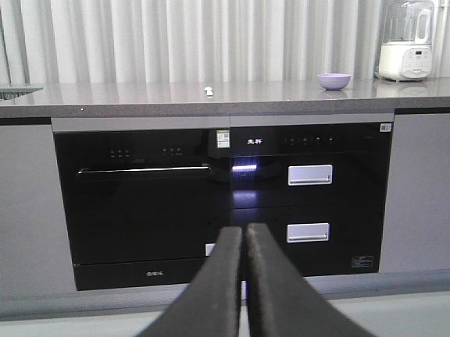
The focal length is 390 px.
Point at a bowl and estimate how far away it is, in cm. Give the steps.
Location: (330, 80)
Opposite edges: (319, 81), (348, 81)
Size in the image = 348 - 319 = 29 px
True size ≈ 11.3 cm
Distance from the camera = focal length · true size / size in the image = 390 · 11.3 / 29 = 152.0 cm
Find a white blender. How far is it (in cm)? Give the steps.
Location: (405, 52)
Opposite edges: (383, 39), (430, 40)
Size in the image = √((430 - 383)² + (40 - 39)²) = 47 px
True size ≈ 21.4 cm
Distance from the camera = focal length · true size / size in the image = 390 · 21.4 / 47 = 177.6 cm
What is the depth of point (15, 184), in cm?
130.0
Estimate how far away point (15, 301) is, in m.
1.449
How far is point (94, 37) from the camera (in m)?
1.820
